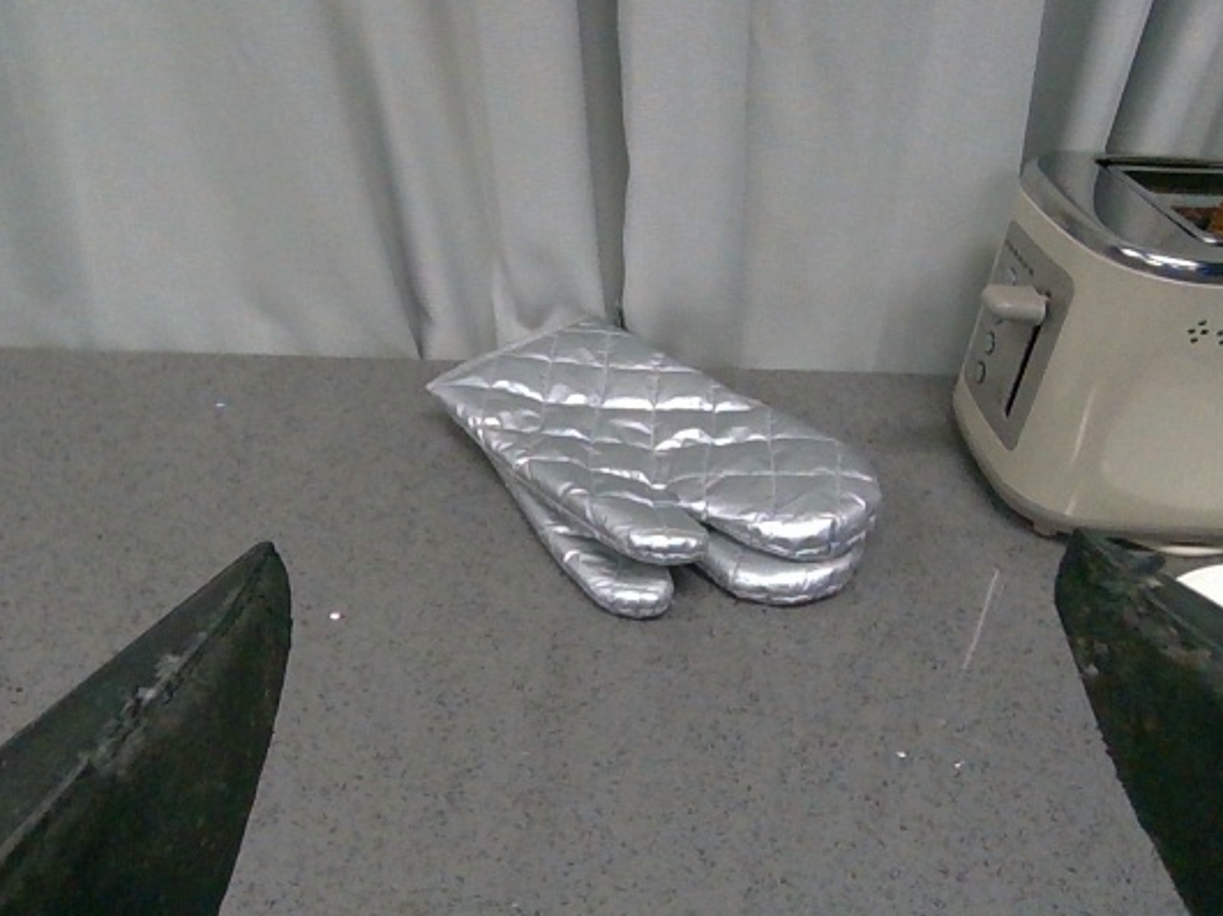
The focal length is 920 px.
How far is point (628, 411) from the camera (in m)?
0.586
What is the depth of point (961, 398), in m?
0.604
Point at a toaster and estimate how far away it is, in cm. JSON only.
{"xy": [1134, 400], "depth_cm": 47.4}
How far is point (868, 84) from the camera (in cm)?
58.3
